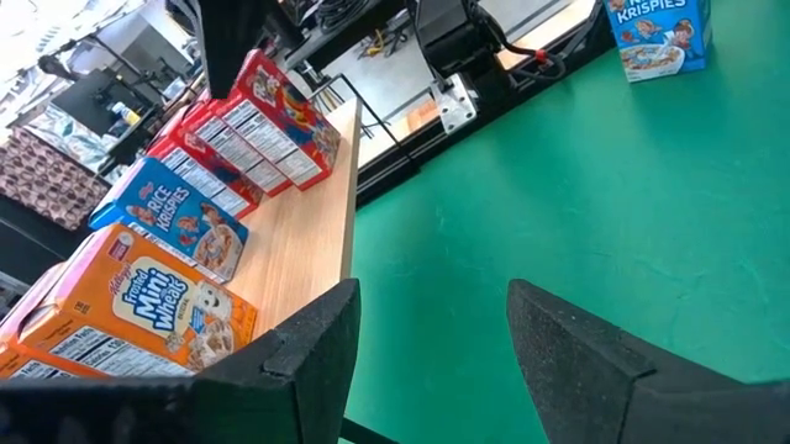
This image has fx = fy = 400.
- fingertip-to-orange box @ (x=136, y=318) displacement: 16.7 centimeters to the left; 7.7 centimeters down; 10.6 centimeters forward
- gripper approach distance the red cereal box @ (x=185, y=153): 31.8 centimeters
- the red cereal box @ (x=185, y=153) left-right offset from the jaws: 23.3 centimeters to the left
